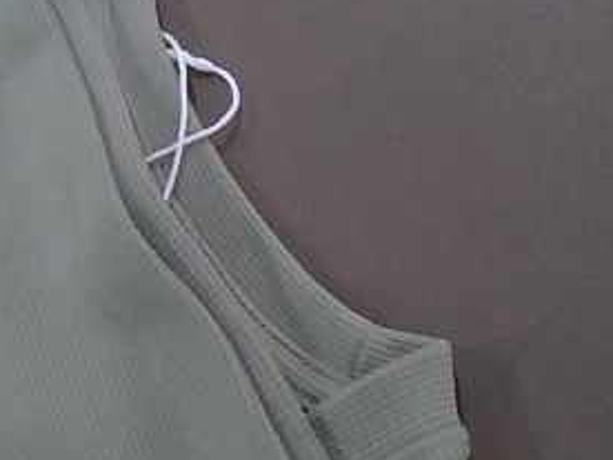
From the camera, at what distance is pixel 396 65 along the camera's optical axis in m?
0.26

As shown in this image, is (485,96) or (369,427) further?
(485,96)

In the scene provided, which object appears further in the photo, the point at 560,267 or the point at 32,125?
the point at 32,125

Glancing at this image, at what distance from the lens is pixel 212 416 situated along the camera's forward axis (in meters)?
0.24

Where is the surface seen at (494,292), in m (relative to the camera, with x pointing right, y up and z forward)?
(0.042, -0.014, 0.236)

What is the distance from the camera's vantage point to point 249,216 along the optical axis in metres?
0.26

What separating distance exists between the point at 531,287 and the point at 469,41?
6.5 cm

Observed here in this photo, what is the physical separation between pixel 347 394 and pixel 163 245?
62 mm

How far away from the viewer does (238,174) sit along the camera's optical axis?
26.9 cm

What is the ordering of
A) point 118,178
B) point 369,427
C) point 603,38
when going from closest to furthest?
1. point 369,427
2. point 603,38
3. point 118,178

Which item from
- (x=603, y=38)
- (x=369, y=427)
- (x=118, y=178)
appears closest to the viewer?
(x=369, y=427)

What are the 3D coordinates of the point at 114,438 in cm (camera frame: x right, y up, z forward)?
(-4.8, -5.2, 25.1)

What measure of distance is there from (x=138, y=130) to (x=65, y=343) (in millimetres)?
62

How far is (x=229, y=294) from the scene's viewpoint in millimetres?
249

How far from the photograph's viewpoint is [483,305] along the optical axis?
0.773 ft

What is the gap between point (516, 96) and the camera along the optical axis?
0.25m

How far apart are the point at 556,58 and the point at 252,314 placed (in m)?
0.09

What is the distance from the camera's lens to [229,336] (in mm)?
247

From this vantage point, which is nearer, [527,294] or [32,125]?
[527,294]

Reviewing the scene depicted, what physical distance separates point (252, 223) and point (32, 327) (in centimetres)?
6.7

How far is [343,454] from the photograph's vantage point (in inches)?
9.08

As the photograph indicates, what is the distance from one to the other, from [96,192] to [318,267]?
68mm

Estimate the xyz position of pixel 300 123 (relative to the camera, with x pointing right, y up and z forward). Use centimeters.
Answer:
(-0.2, 2.7, 26.7)
